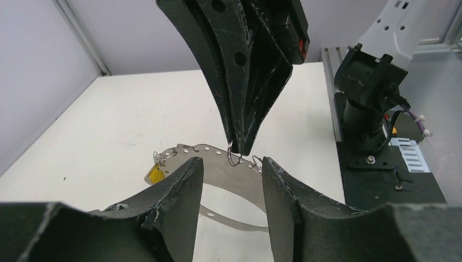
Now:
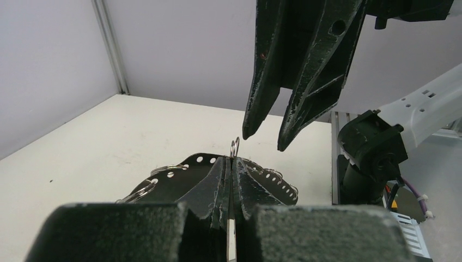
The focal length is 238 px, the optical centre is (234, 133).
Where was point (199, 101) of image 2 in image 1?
[185, 66]
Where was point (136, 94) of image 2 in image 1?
[118, 73]
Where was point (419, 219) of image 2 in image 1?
[417, 139]
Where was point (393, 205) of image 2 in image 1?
[393, 131]
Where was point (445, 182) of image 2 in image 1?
[439, 98]
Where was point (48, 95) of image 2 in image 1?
[29, 94]
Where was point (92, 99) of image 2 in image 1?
[75, 88]
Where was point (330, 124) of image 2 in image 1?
[321, 63]
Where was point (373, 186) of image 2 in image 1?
[373, 118]
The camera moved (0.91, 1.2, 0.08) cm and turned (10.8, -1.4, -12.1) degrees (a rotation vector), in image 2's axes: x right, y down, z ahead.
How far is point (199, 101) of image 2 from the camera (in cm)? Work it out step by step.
In image 1: (185, 66)
Lens distortion: small
Corrected for the turn = (185, 66) rotated by (-10.8, 1.4, 12.1) degrees = (203, 105)
Disparity in x = 203 − 199 = 4 px, too small to triangulate
Estimated depth ≈ 76.9 cm
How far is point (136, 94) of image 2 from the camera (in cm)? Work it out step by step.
In image 1: (118, 73)
Lens distortion: small
Corrected for the turn = (118, 73) rotated by (-10.8, 1.4, 12.1) degrees = (139, 98)
Disparity in y = 98 − 94 = 4 px, too small to triangulate
Estimated depth ≈ 83.7 cm
